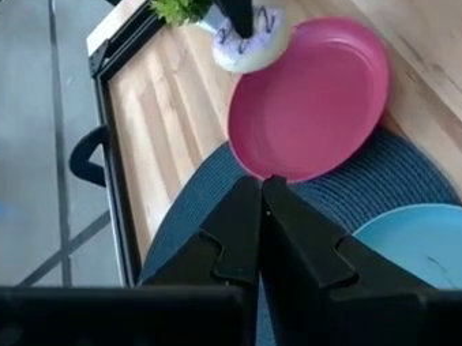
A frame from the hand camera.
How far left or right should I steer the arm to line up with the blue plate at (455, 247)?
I need to move sideways to line up with the blue plate at (455, 247), and the move is 17.1 cm to the right.

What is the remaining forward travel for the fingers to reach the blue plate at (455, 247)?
Moving straight along its axis, the tool tip reaches the level of the blue plate at (455, 247) after 19.4 cm.

